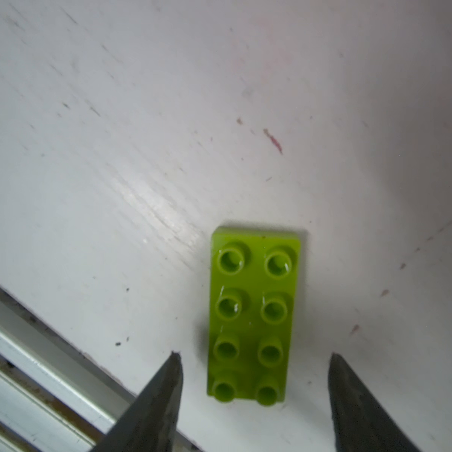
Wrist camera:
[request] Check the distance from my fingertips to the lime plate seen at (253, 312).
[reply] 20 millimetres.
